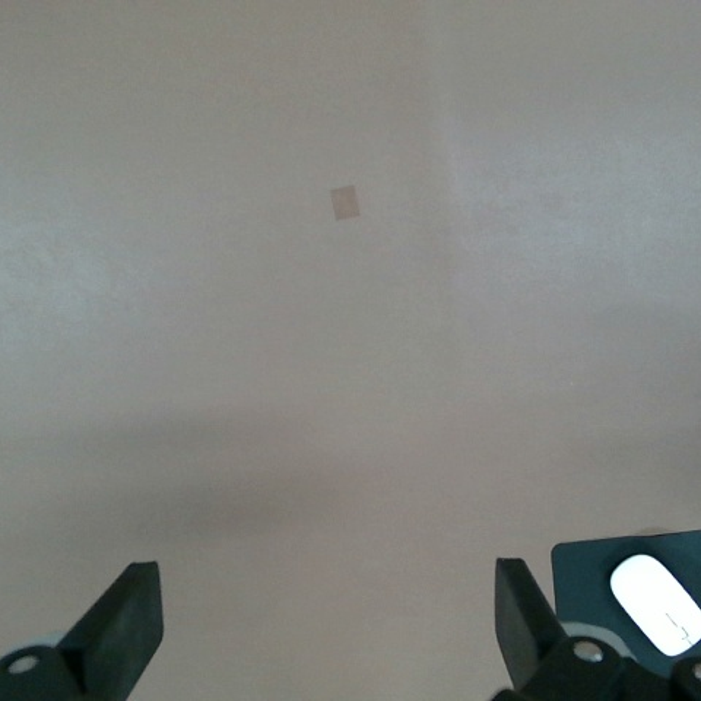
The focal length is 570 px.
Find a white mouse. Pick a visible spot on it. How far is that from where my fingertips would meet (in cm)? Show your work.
Where the fingertips would meet: at (331, 570), depth ≈ 16.4 cm
White mouse: at (659, 606), depth ≈ 55.1 cm
Ahead = object depth − fingertip depth = 55.1 − 16.4 = 38.7 cm
Right of the fingertips ≈ 29.8 cm
Down from the fingertips ≈ 18.3 cm
Total distance = √(ahead² + right² + down²) = √(38.7² + 29.8² + 18.3²) = 52.2 cm
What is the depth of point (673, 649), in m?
0.558
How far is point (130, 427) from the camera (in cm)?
56.0
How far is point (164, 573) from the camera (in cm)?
57.3
